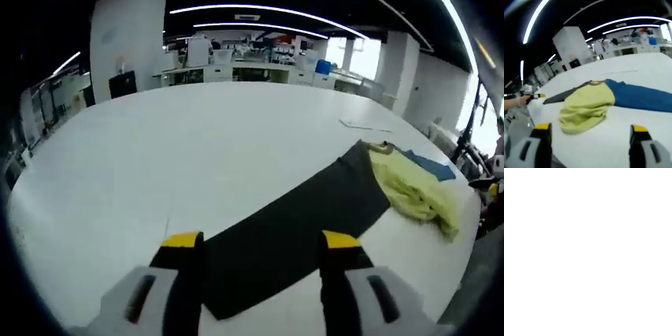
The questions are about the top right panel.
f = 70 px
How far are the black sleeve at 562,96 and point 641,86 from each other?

It's about 20.0 inches.

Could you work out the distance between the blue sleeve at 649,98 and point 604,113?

I'd say 6.9 inches.

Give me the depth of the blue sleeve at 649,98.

7.5 inches from the camera.

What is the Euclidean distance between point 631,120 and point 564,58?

It's about 136.1 inches.

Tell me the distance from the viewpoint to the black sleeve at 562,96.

The black sleeve at 562,96 sits about 20.4 inches away.

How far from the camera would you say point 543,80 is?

199.6 inches or so.

